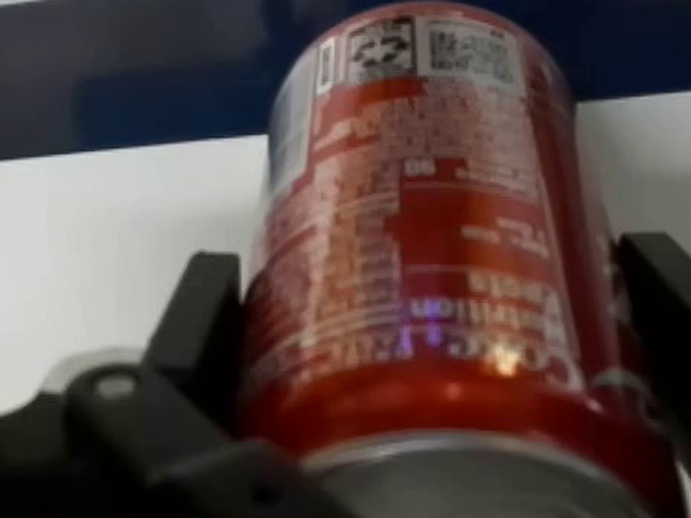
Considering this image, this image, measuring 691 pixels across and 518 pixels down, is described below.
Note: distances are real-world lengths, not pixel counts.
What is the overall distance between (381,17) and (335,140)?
1.34 inches

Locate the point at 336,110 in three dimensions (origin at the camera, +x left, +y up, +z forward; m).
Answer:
(0.002, 0.024, 0.173)

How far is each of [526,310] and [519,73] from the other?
0.057 meters

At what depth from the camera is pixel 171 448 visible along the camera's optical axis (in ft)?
0.356

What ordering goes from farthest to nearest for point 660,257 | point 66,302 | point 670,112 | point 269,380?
point 66,302 → point 670,112 → point 660,257 → point 269,380

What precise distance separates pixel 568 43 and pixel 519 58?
4.5cm

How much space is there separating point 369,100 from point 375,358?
0.052m

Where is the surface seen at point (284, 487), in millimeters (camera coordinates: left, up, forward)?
(6, -20, 98)

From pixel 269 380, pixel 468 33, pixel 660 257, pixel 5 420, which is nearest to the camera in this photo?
pixel 5 420

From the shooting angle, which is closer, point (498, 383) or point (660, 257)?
point (498, 383)

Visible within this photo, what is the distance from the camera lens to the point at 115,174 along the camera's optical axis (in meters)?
0.223

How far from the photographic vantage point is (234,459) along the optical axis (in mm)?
102

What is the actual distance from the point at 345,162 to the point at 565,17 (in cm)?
9.4

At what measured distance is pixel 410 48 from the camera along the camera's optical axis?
0.591ft

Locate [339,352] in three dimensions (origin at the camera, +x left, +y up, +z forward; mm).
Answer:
(1, -12, 137)

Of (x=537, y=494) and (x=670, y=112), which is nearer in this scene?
(x=537, y=494)

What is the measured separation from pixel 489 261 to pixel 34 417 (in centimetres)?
6.1

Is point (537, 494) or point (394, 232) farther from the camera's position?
point (394, 232)

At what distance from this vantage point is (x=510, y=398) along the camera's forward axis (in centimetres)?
13.0

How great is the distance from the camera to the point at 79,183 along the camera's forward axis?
22.4 centimetres

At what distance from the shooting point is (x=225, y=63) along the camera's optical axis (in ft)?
0.785

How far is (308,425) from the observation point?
0.436 ft

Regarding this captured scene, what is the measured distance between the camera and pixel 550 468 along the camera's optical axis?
12.8cm
